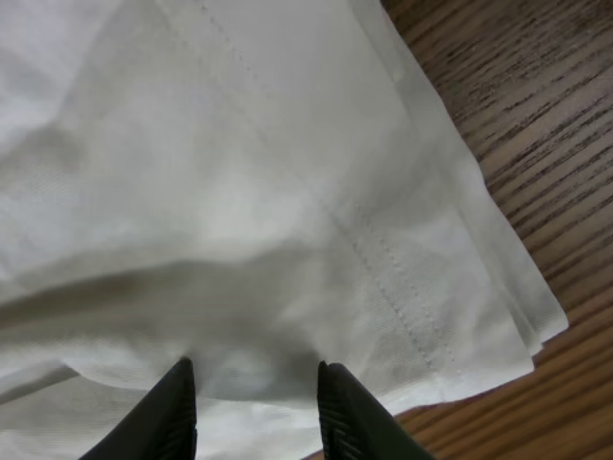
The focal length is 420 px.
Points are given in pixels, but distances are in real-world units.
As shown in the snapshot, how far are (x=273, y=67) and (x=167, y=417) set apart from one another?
0.076 m

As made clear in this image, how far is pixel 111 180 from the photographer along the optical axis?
0.311ft

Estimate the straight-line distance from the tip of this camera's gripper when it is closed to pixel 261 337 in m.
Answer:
0.025

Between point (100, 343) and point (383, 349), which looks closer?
point (100, 343)

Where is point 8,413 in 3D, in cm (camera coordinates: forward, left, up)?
(11.3, 8.8, -5.4)

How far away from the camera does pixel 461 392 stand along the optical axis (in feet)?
0.464

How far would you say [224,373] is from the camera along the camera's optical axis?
0.121 m

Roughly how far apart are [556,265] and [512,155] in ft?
0.124

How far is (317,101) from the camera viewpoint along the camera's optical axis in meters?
0.101

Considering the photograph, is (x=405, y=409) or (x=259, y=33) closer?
(x=259, y=33)

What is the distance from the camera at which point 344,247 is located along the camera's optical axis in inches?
4.54

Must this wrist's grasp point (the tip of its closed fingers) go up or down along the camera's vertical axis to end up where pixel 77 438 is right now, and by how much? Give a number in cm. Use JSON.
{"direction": "down", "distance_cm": 3.0}

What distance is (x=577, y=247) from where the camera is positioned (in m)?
0.121

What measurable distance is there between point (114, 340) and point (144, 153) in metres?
0.052

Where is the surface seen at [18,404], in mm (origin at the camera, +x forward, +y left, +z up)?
(113, 85, -51)

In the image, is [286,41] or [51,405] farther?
[51,405]

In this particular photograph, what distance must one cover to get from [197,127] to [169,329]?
5.5cm

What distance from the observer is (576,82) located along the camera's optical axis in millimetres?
101

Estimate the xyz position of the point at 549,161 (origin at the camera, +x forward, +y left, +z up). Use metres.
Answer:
(0.109, -0.060, 0.017)

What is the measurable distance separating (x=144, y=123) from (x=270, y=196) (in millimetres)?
34

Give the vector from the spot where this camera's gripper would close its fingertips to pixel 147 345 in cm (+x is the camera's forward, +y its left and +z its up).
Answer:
(1.6, 3.5, 0.3)

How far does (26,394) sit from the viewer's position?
114mm

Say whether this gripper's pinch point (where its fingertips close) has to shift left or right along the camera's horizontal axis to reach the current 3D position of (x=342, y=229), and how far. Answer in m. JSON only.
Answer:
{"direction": "right", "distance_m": 0.019}

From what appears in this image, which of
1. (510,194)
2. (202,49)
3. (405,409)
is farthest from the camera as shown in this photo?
(405,409)

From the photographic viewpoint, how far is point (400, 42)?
9.3cm

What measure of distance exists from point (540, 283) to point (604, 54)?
6.1cm

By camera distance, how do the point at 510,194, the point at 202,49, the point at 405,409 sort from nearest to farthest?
the point at 202,49 < the point at 510,194 < the point at 405,409
